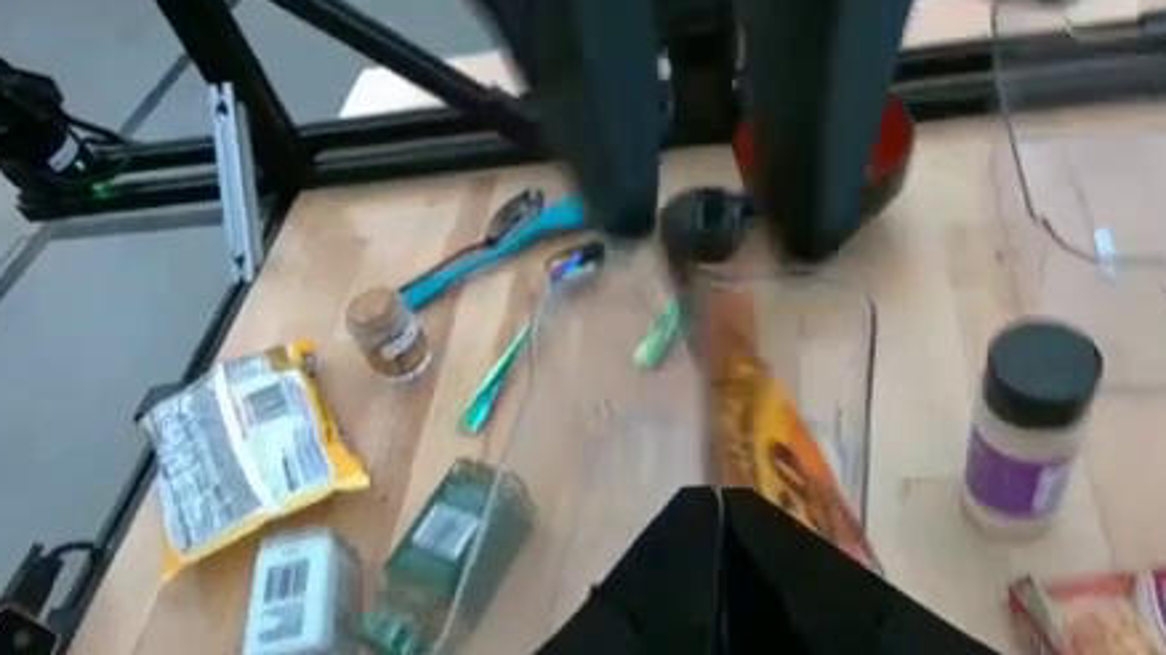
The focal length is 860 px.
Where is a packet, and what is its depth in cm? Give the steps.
Location: (256, 459)
Endpoints: (157, 486), (325, 410)
Size in the image = sqrt((325 - 157)**2 + (486 - 410)**2) = 184 px
Actual size ~ 10.6 cm
Depth = focal length * actual size / size in the image = 860 * 10.6 / 184 = 49.5 cm
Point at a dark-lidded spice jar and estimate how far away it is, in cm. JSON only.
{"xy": [1042, 355], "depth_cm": 35.0}
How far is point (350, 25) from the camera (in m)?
0.620
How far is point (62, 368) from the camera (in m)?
2.012
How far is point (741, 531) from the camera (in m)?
0.089
